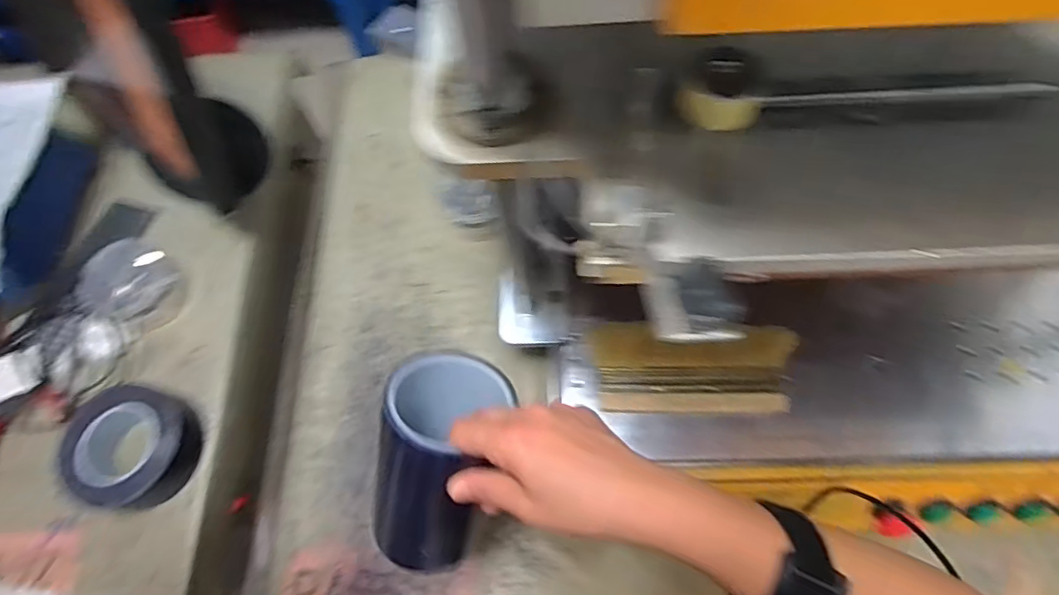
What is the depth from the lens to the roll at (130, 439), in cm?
61.7
